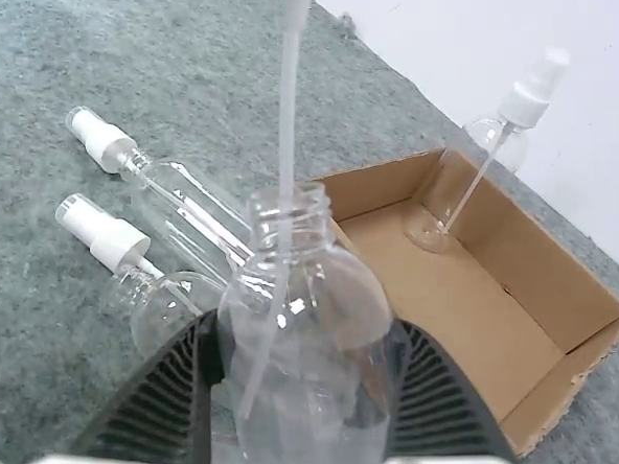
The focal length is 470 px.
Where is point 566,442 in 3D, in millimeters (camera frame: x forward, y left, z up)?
(270, -148, -121)

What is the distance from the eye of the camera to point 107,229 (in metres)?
0.232

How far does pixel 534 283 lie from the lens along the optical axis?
1.052ft

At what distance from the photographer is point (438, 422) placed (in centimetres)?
8.8

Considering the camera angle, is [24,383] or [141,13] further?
[141,13]

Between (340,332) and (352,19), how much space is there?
522 millimetres

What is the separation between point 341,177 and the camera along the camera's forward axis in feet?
0.909

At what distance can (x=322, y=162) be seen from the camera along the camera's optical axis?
1.198ft

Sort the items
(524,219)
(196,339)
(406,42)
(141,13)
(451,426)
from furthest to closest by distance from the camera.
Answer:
(406,42), (141,13), (524,219), (196,339), (451,426)

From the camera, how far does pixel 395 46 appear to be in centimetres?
52.8

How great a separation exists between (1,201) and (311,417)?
206 mm

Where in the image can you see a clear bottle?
[303, 315]

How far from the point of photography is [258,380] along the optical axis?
11.6 centimetres

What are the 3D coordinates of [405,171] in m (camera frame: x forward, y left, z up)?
(0.328, -0.067, 0.042)

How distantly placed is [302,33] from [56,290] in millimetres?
392

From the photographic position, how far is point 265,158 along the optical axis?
0.340 m

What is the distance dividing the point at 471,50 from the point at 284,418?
1.473 ft

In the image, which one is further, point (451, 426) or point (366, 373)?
point (366, 373)
